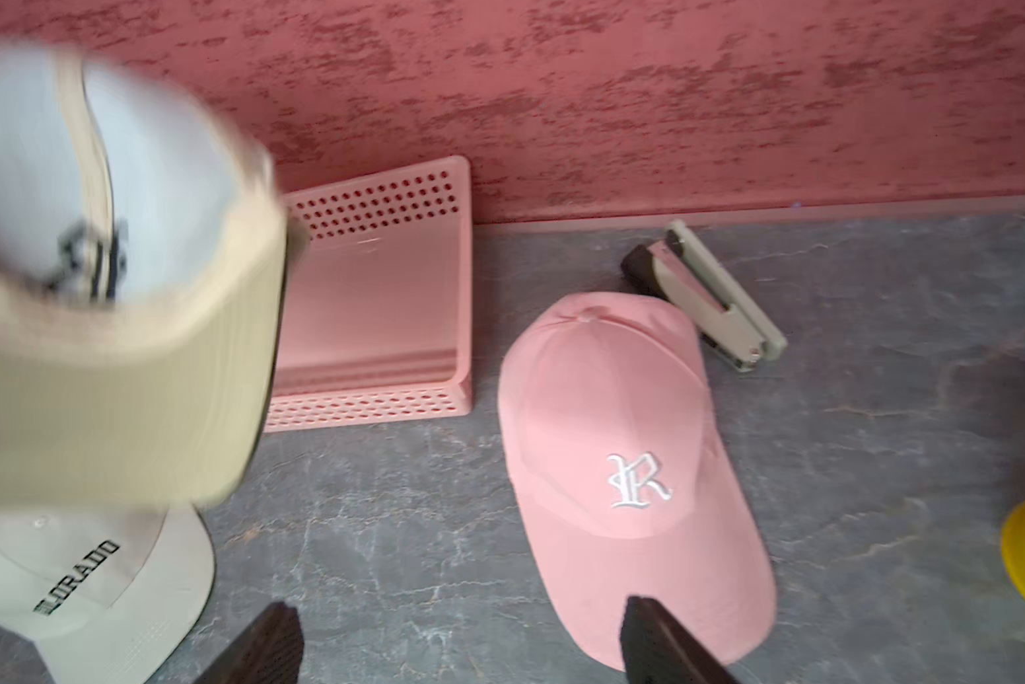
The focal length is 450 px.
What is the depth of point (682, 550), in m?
0.307
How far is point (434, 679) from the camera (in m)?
0.345
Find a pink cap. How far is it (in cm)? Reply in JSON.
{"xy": [617, 465], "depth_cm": 29.7}
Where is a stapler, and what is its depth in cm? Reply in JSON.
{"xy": [714, 301], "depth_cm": 39.3}
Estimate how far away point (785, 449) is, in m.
0.352
